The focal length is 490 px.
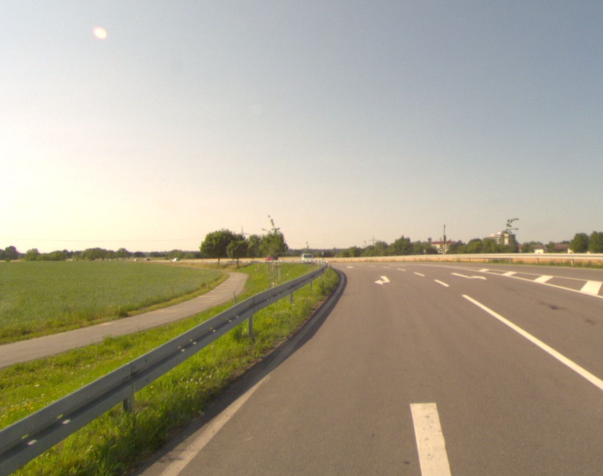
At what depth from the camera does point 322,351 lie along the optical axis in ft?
26.4

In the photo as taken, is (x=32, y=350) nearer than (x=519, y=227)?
Yes

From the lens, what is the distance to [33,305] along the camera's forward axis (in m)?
28.5

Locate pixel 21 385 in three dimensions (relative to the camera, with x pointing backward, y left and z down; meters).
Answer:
(-10.84, 5.16, 2.88)

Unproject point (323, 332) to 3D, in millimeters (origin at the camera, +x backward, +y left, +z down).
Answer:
(-9829, -569, 1877)

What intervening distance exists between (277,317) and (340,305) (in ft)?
9.85

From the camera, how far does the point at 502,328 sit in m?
8.71

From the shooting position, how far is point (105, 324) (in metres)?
23.2

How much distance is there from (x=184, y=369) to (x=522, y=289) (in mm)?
12334

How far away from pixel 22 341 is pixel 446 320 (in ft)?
47.1

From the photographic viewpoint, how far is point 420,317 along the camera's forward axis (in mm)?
10950

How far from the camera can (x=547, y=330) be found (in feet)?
26.9

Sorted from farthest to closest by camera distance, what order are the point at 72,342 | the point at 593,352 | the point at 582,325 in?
the point at 72,342 → the point at 582,325 → the point at 593,352

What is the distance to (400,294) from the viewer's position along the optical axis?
1575 cm

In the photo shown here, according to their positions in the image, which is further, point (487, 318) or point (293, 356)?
point (487, 318)

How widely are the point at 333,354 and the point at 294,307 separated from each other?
4.97 m

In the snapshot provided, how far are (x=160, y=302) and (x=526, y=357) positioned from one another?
30203 millimetres

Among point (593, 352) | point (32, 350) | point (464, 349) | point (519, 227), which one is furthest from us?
point (519, 227)

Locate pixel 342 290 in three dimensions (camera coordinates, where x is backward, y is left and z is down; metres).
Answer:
(-18.35, -1.75, 1.96)

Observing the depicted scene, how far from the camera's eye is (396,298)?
1448 cm

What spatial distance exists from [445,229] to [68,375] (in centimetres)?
5170

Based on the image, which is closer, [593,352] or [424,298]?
[593,352]

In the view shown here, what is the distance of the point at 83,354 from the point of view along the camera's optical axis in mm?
13915
